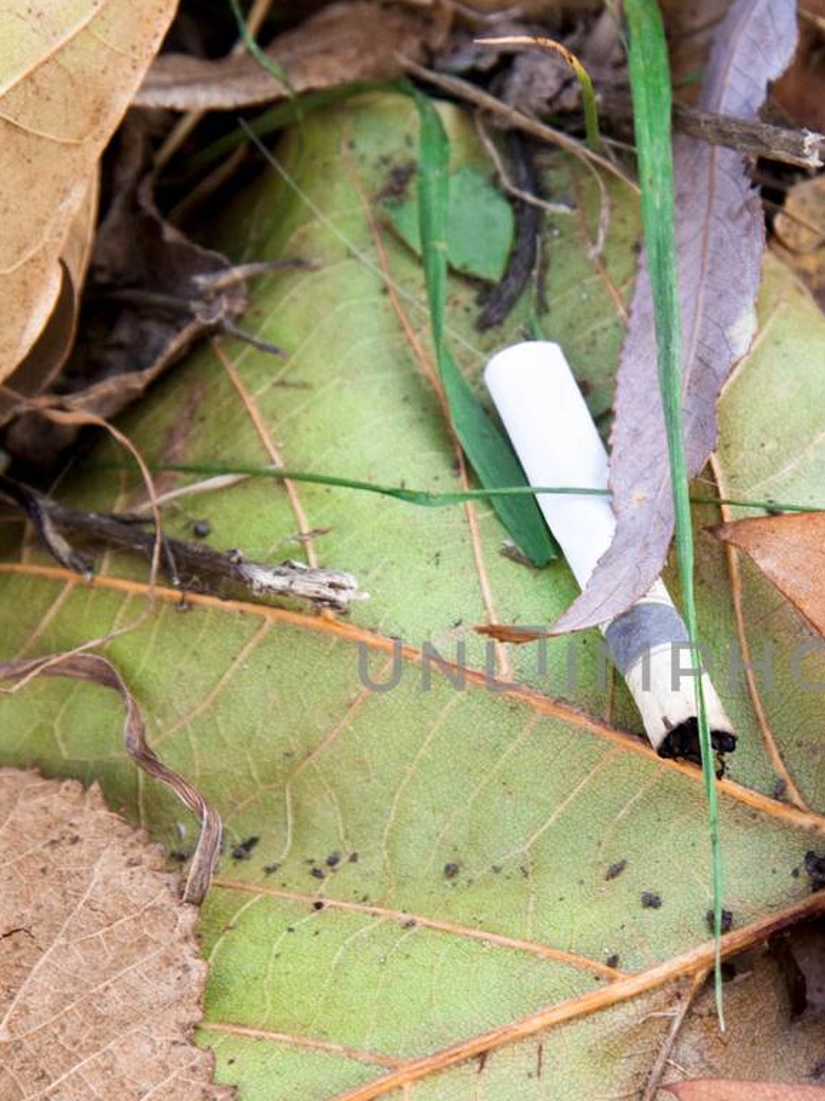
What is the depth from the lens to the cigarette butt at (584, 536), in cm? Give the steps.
Opposite edges: (513, 344), (700, 763)
Actual span across the line of sight ≈ 4.3 cm
Span in the image = sqrt((700 - 513)^2 + (763 - 344)^2) = 459 px
Focal length ≈ 3390 px
Distance = focal length * actual span / span in the image = 3390 * 4.3 / 459 = 31.8 cm
